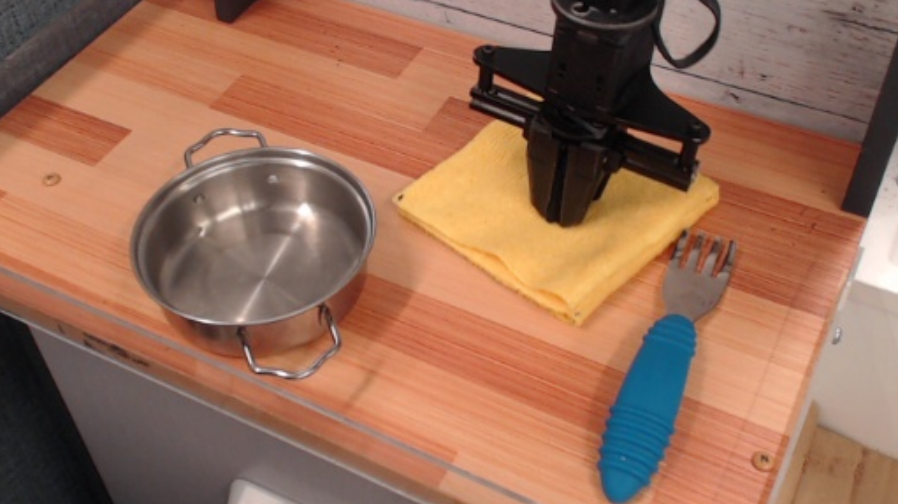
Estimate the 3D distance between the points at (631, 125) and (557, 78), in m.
0.035
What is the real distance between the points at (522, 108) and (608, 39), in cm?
6.3
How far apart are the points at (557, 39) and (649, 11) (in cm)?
3.7
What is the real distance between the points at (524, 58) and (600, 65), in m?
0.047
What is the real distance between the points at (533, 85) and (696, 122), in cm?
6.7
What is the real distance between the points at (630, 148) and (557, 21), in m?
0.064
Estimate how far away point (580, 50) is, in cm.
40.9
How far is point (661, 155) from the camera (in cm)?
43.4
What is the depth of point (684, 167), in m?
0.429
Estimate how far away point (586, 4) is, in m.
0.396
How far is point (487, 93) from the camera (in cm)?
45.8
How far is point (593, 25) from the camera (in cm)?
38.9
